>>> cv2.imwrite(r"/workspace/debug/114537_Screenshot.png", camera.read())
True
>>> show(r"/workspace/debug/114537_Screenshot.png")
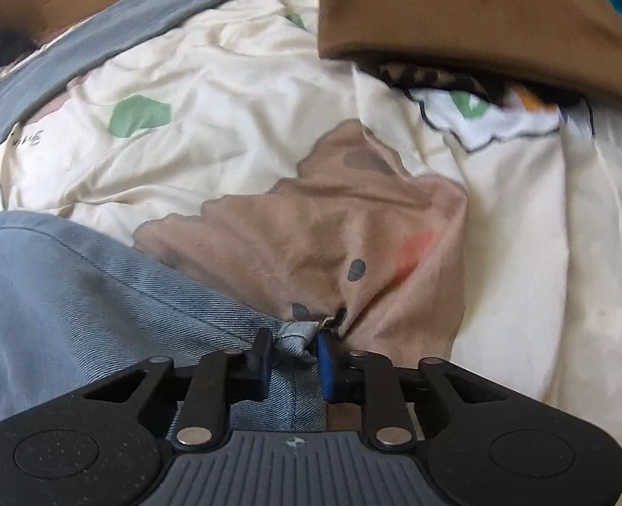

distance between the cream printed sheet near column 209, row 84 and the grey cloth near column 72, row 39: 39 centimeters.
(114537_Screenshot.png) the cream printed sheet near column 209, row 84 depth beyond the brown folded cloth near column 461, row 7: 7 centimeters.
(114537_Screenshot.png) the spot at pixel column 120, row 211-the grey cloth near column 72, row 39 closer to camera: The spot at pixel column 120, row 211.
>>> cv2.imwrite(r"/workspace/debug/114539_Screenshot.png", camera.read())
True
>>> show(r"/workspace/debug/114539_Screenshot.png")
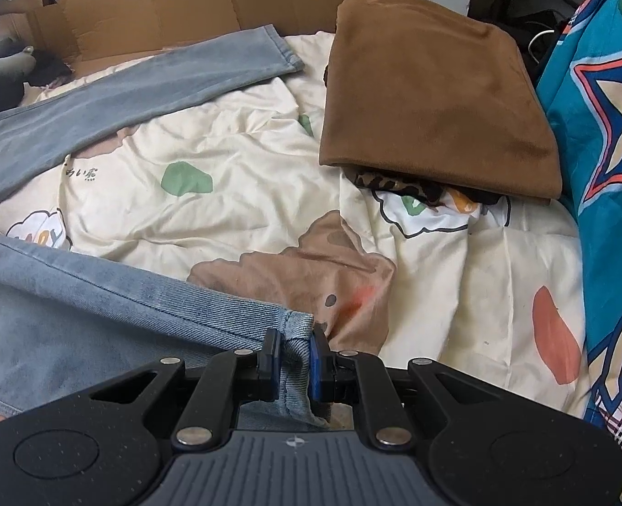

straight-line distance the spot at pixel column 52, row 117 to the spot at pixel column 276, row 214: 53 centimeters.
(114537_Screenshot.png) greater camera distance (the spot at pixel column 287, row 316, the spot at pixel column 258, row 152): The spot at pixel column 258, row 152.
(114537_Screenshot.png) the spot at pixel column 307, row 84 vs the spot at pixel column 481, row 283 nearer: The spot at pixel column 481, row 283.
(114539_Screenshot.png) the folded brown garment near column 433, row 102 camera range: 32 centimeters.
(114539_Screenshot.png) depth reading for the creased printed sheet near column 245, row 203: 35 centimeters.
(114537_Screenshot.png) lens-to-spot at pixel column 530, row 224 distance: 15 centimeters.
